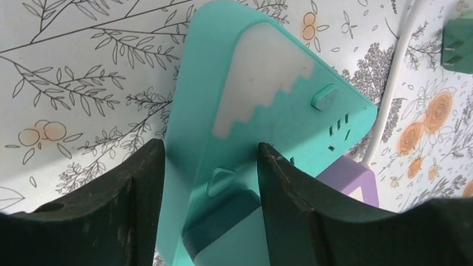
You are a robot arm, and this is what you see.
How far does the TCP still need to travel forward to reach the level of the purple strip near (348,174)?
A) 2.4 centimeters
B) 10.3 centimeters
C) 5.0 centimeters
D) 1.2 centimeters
A
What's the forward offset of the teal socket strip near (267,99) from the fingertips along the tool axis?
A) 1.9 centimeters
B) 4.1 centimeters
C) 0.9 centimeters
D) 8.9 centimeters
C
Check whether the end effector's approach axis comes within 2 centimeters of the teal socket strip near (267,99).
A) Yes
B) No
B
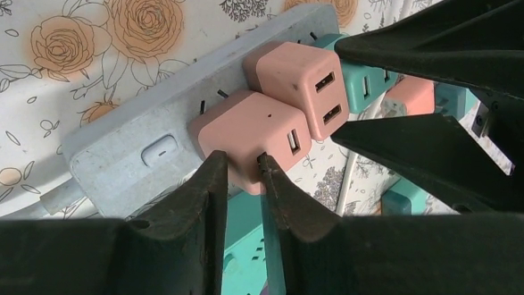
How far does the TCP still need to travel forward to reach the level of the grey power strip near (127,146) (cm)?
1.0 centimeters
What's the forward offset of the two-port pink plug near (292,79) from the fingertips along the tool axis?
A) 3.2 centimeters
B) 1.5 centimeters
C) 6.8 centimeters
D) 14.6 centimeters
A
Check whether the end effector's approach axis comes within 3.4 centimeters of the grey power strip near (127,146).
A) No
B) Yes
A
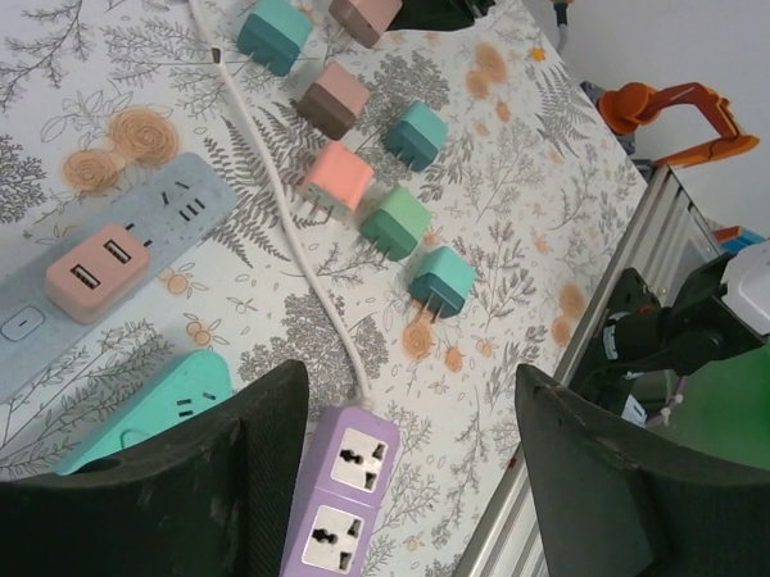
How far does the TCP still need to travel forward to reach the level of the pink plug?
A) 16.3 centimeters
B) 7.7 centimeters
B
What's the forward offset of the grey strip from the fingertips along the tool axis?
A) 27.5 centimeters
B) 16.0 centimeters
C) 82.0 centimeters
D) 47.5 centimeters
B
